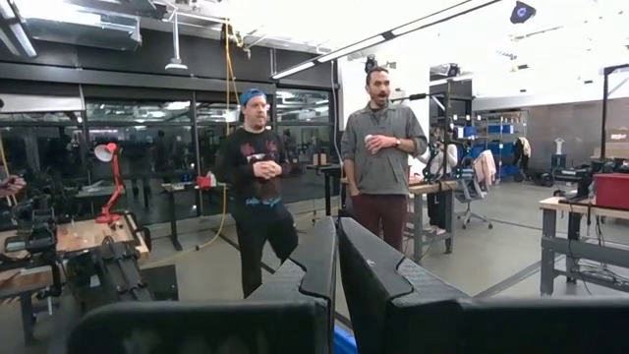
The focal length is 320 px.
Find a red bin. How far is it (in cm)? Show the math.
Pixel: (612, 182)
Opposite edges: (611, 173), (611, 207)
Span in the image = 207 - 173 = 34 px
Actual span: about 23.4 cm
Depth = focal length * actual span / span in the image = 320 * 23.4 / 34 = 220.2 cm
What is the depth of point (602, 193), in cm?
220.0
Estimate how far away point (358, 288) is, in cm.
8.1
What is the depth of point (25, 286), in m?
1.35
